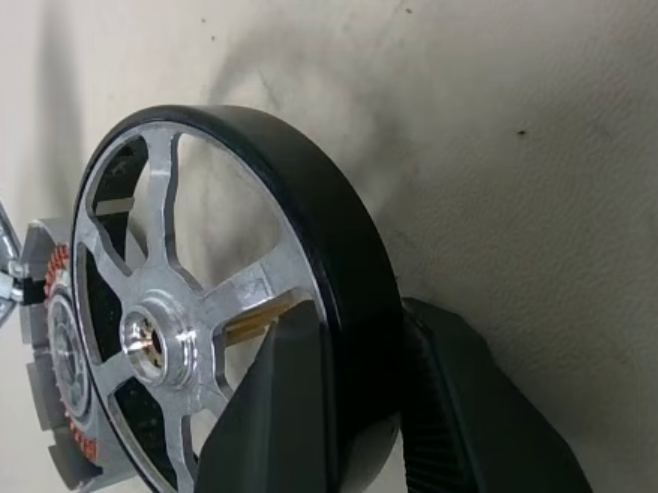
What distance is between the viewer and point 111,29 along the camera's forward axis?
19.2 cm

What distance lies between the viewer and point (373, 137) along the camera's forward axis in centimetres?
10.5

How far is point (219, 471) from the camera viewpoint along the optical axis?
6.3 centimetres

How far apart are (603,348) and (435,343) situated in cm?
2.2

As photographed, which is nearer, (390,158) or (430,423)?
(430,423)

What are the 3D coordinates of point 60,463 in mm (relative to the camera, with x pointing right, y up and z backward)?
(-93, -76, -196)

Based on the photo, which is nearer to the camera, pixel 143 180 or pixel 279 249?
pixel 279 249

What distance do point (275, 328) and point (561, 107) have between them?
0.155 ft

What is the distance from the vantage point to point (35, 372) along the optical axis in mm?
215

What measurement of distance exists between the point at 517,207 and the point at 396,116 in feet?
0.090

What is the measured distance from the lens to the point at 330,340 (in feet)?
0.254

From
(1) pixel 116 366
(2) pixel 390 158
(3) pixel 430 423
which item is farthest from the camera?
(1) pixel 116 366

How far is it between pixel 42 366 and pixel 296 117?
15.5 centimetres

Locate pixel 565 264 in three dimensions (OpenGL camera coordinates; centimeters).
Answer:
(3.1, -0.2, -8.1)

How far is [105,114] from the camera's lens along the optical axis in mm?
207

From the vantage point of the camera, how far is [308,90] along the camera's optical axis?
0.388ft

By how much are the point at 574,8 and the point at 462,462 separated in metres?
0.057

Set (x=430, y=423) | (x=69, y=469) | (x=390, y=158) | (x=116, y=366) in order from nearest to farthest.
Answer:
1. (x=430, y=423)
2. (x=390, y=158)
3. (x=116, y=366)
4. (x=69, y=469)

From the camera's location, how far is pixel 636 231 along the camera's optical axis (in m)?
0.074

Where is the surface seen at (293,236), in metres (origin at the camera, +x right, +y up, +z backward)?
(-0.005, 0.001, -0.082)

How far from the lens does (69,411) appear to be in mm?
191

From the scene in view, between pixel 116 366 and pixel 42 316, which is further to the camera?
pixel 42 316
